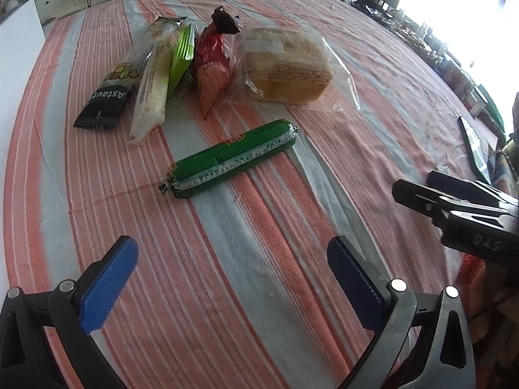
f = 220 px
Query: A guess about which side of the red pack at (211,71) the black Astave pack at (105,98) is on turned out incorrect. Which side was guessed, right or left?
Result: right
Query: If a crop box centered on the red pack at (211,71) were slid until it was centered on the black Astave pack at (105,98), would it slide left or right?
Result: left
Query: Sweeping your gaze down the frame from its upper edge, which would you notice first, the red pack at (211,71) or the green sausage-shaped snack?
Result: the red pack
